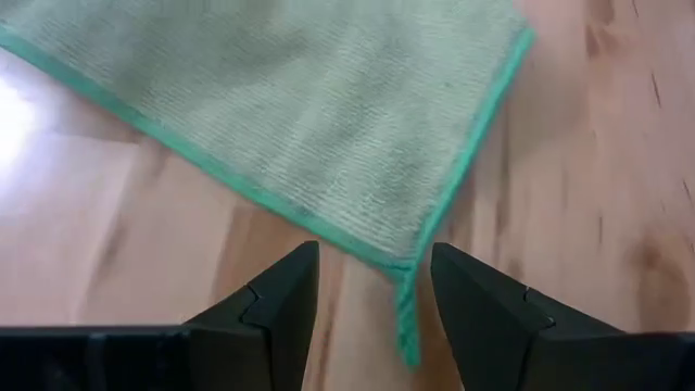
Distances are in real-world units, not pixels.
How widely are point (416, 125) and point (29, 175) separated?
14.8 centimetres

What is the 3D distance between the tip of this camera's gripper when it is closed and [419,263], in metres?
0.02

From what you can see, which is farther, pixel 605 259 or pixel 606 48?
pixel 606 48

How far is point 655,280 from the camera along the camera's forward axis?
0.391ft

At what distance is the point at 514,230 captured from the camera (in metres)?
0.12

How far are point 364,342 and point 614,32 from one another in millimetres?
165

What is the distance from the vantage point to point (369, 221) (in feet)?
0.41

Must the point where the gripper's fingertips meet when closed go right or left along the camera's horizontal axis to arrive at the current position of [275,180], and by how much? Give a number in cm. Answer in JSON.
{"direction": "left", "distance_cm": 3.8}

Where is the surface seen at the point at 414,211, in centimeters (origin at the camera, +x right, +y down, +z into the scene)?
(2.3, 0.4, 12.7)

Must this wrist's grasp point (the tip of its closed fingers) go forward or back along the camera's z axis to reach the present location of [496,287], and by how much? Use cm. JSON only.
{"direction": "back", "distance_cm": 3.6}

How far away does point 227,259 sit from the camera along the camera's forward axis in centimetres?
12.2

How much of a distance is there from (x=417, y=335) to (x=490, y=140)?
77mm

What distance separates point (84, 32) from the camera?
15.0cm

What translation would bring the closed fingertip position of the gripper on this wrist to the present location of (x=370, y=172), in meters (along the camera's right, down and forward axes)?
(-0.002, -0.029, 0.021)

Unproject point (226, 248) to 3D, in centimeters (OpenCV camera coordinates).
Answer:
(-4.3, 1.7, 12.3)

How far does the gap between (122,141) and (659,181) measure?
20.4 cm

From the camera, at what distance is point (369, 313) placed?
0.12 meters

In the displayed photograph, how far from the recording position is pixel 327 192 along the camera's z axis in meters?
0.13

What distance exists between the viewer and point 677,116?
0.451 feet

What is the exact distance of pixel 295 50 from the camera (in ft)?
0.48

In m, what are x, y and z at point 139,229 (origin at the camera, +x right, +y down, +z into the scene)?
(-0.075, 0.011, 0.125)

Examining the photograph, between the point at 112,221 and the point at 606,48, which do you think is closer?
the point at 112,221

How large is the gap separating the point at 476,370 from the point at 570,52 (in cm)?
13.7

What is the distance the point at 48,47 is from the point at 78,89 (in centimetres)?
2.7
